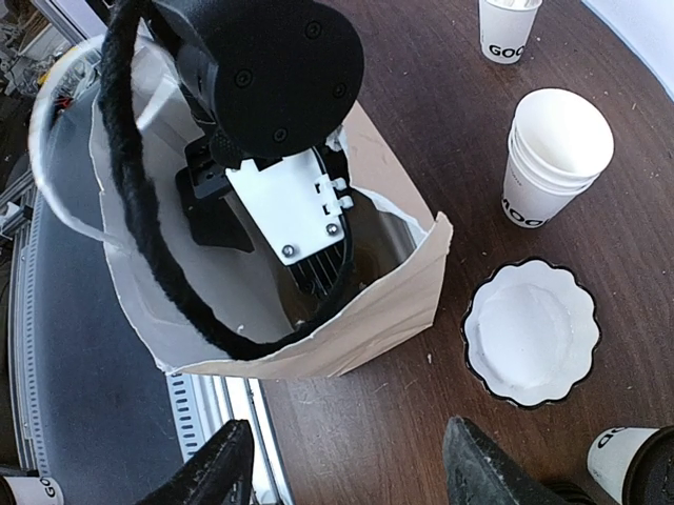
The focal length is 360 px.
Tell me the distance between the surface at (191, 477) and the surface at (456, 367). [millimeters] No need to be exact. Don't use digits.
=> three hundred sixteen millimetres
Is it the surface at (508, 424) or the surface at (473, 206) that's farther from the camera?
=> the surface at (473, 206)
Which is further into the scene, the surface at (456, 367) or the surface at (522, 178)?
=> the surface at (456, 367)
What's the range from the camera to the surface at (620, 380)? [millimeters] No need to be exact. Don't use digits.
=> two hundred eighty-four millimetres
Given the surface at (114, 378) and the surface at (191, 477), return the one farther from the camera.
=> the surface at (114, 378)
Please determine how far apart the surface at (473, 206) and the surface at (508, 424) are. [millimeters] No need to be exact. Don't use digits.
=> two hundred thirty-eight millimetres
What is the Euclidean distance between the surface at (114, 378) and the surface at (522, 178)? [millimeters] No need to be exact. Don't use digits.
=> five hundred forty-five millimetres
